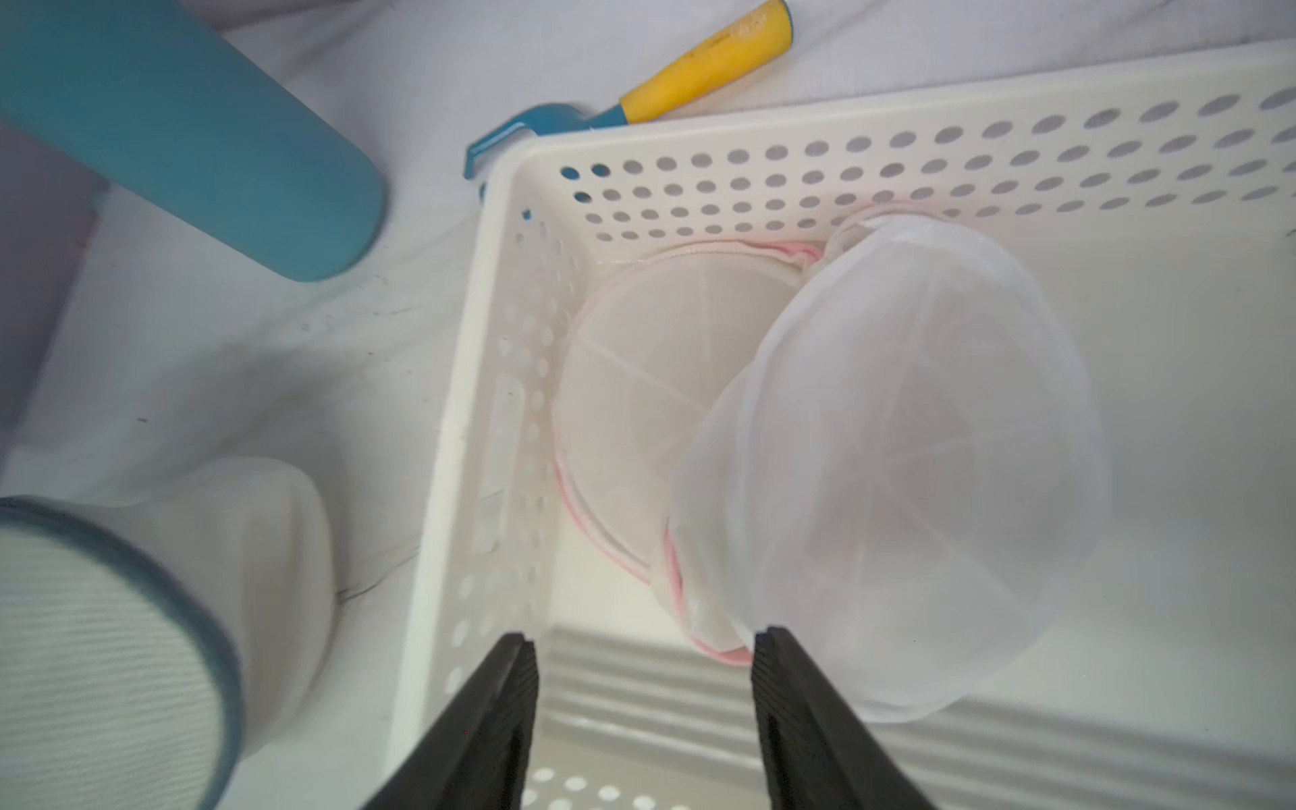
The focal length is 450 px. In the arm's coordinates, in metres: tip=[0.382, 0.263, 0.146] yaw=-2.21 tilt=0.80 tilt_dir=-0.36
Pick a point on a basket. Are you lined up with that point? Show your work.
Basket: pixel (1122, 170)
Where the gripper would land if lowered vertically: (698, 609)
Error right in the image ≈ 0.162 m
Error up in the image ≈ 0.146 m
Image right, in the arm's axes = (cos(yaw), sin(yaw)) = (cos(-2.21), sin(-2.21)) = (-0.597, -0.803)
Image up, in the arm's axes = (-sin(yaw), cos(yaw)) = (0.803, -0.597)
Move = error right · image right + error up · image up = 0.162 · (-0.597, -0.803) + 0.146 · (0.803, -0.597) = (0.021, -0.217) m
Goal = tip + move = (0.382, 0.263) + (0.021, -0.217) = (0.403, 0.046) m
Distance to move = √(0.021² + (-0.217)²) = 0.218 m
Lined up (within 0.02 m)? 0.218 ≥ 0.02, so no
